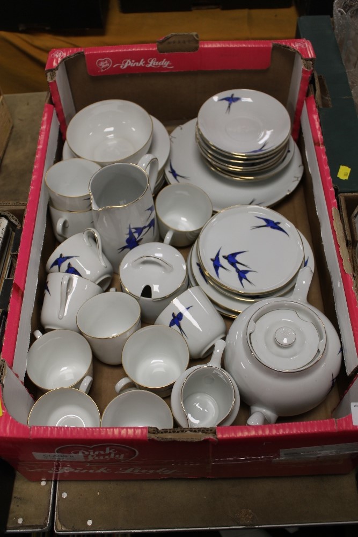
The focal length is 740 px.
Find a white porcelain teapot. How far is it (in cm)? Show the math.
Location: (283, 355)
Edge pixels: (267, 422), (304, 267)
Size in pixels = sqrt((304 - 267)**2 + (422 - 267)**2) = 159 px
Physical size ~ 20.2 cm
Depth = focal length * physical size / size in pixels = 740 * 20.2 / 159 = 94.0 cm
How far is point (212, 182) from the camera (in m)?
1.171
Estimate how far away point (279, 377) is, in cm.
92.5
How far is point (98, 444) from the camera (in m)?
0.881
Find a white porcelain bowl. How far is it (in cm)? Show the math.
Location: (110, 132)
Edge pixels: (66, 135), (152, 129)
Size in pixels = sqrt((152 - 66)**2 + (135 - 129)**2) = 86 px
Physical size ~ 14.1 cm
Depth = focal length * physical size / size in pixels = 740 * 14.1 / 86 = 121.3 cm
